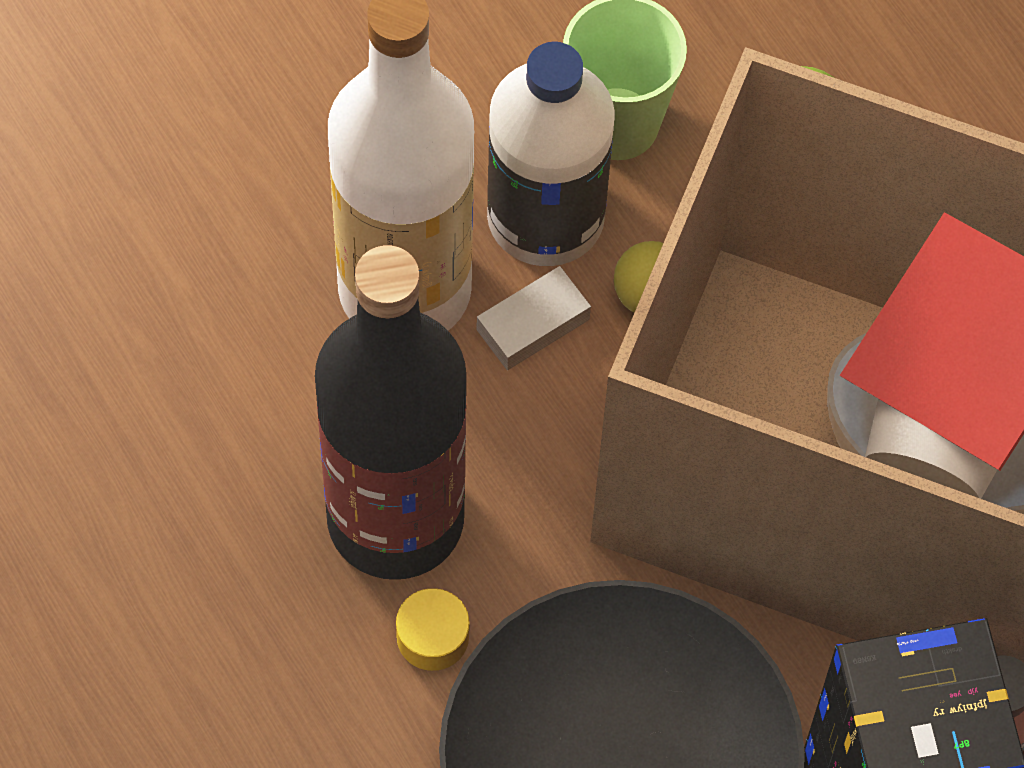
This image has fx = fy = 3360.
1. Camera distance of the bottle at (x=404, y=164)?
It's 171 cm away.
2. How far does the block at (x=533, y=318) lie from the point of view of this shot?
Maybe 188 cm.
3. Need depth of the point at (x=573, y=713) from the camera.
About 180 cm from the camera.
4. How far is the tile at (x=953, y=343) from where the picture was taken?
171 cm or so.
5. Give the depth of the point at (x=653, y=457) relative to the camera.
About 171 cm.
